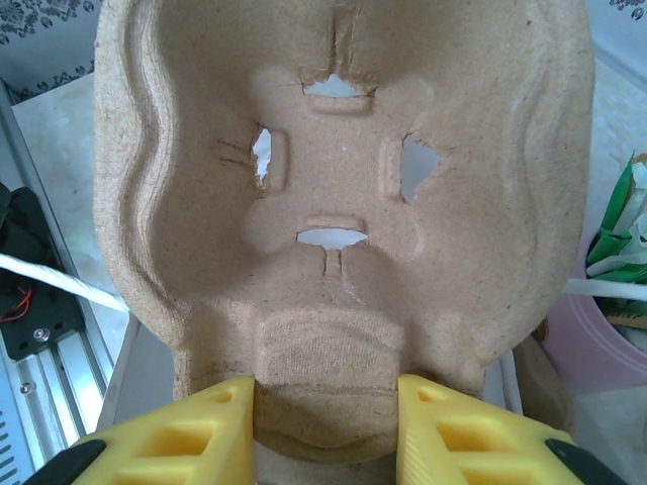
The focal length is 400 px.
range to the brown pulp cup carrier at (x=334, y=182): 11.4 centimeters
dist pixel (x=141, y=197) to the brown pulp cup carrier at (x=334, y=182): 5.3 centimeters
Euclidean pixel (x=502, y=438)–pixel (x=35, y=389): 44.1 centimeters
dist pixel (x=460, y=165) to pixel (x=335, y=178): 3.4 centimeters
